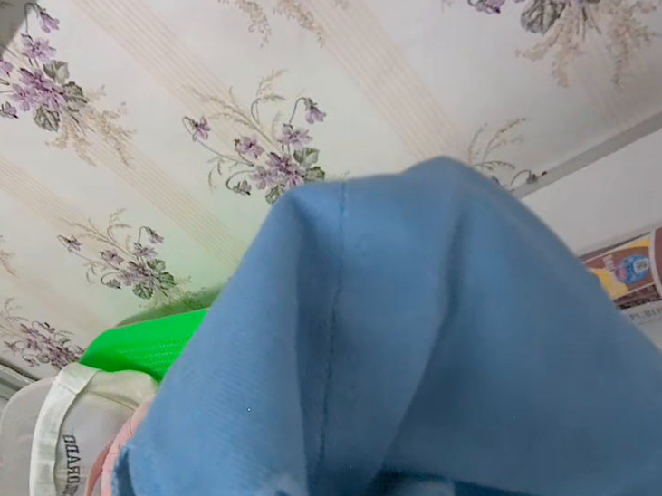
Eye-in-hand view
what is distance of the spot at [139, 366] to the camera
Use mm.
658 millimeters
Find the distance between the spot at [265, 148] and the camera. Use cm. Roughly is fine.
54 centimeters
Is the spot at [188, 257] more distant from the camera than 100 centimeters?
No
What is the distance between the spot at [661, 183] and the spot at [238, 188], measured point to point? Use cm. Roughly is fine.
31 centimeters
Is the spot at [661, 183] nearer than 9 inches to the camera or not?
No
